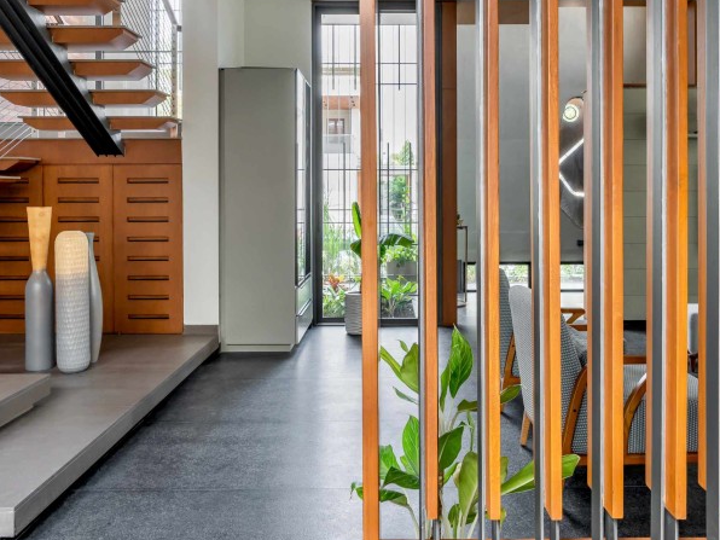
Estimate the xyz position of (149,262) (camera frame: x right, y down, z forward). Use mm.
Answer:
(-1693, -82, 5667)

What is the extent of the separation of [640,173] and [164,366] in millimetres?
4320

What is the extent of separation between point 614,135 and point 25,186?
5.38 meters

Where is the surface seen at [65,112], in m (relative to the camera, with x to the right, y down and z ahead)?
(-2.05, -1.11, 4.79)

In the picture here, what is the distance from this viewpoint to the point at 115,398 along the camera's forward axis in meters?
3.95

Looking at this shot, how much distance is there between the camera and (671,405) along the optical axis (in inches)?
46.9

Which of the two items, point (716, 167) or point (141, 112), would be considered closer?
point (716, 167)

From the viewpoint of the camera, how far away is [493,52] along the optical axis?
1142 mm

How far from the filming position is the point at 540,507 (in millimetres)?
1222

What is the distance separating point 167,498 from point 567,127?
477 cm

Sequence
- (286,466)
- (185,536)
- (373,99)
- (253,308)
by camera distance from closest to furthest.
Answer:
(373,99) < (185,536) < (286,466) < (253,308)

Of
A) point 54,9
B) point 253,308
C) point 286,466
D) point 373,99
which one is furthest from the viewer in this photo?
point 253,308

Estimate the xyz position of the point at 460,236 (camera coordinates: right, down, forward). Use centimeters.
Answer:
(93, -33, 635)

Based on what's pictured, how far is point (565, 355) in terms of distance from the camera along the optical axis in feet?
9.25

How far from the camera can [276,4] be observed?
6231 mm

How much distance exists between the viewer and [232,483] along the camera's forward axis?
320 centimetres

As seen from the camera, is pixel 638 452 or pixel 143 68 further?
pixel 143 68

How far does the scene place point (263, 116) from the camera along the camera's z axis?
543 centimetres

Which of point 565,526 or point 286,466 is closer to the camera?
point 565,526

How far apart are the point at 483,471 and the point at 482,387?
0.13 metres

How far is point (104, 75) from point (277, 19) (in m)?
2.08

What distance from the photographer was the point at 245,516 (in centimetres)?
289

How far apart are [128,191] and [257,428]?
8.42 ft
